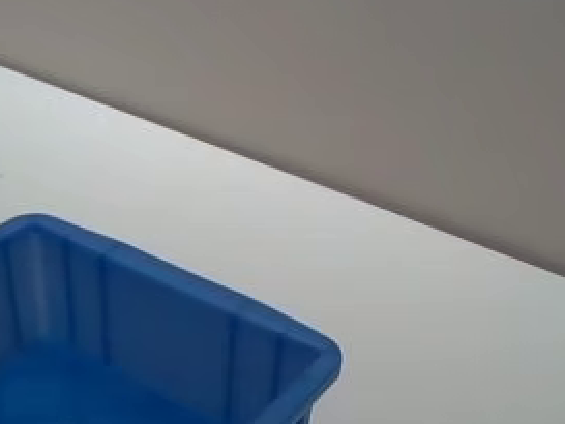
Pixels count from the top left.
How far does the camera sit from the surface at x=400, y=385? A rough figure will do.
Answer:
42 cm.
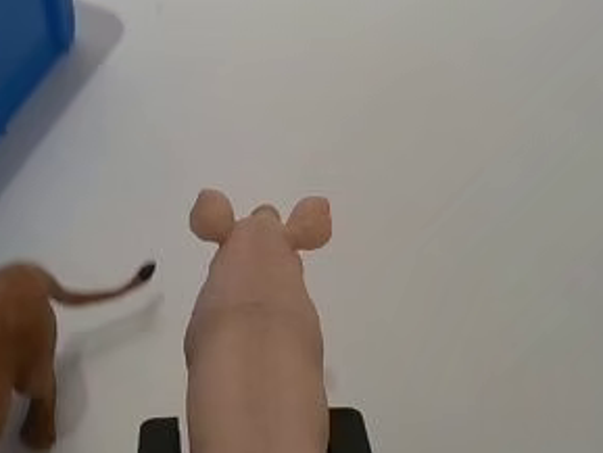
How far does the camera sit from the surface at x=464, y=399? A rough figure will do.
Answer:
23 cm.
